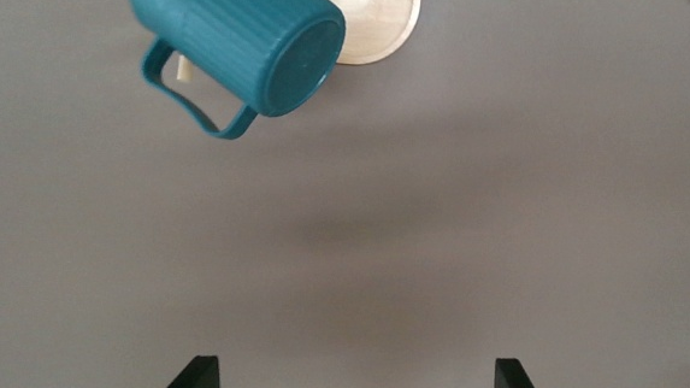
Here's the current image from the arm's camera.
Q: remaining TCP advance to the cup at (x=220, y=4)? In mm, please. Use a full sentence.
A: Only counting the approach direction, the cup at (x=220, y=4) is forward of the fingertip plane by 91 mm.
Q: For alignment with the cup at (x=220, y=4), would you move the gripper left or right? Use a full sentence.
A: Relative to my fingers, the cup at (x=220, y=4) is on my left.
